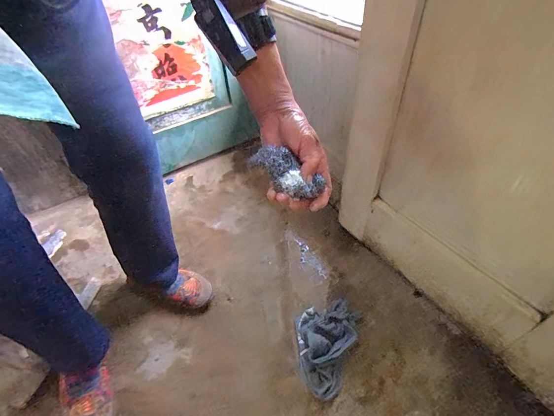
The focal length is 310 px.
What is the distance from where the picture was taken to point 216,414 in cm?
58.3

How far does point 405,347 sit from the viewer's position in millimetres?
650

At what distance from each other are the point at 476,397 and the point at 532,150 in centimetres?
45.8

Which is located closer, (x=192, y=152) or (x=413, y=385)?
(x=413, y=385)

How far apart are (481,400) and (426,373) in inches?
3.77

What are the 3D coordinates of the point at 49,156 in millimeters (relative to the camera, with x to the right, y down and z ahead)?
(-656, -148, 888)

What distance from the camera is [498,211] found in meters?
0.51

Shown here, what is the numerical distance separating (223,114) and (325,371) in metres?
0.81

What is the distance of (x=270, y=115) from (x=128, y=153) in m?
0.26

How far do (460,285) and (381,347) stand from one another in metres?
0.20

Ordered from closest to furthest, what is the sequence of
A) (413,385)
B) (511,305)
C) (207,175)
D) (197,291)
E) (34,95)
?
(34,95)
(511,305)
(413,385)
(197,291)
(207,175)

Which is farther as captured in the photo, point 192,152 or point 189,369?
point 192,152

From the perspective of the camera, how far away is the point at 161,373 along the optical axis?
2.089 feet

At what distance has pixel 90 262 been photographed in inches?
32.96

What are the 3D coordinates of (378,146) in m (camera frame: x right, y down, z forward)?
(0.199, -0.121, 0.604)

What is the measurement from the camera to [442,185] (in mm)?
568

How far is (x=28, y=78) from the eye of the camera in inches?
6.68

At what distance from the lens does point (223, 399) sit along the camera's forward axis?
0.60 m

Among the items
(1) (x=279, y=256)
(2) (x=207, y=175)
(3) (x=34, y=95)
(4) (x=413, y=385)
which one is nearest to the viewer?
(3) (x=34, y=95)

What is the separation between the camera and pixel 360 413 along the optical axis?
1.888 ft

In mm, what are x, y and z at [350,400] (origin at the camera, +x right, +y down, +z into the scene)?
(140, 367, 589)

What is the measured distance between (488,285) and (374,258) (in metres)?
0.26

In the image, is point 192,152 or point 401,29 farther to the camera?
point 192,152
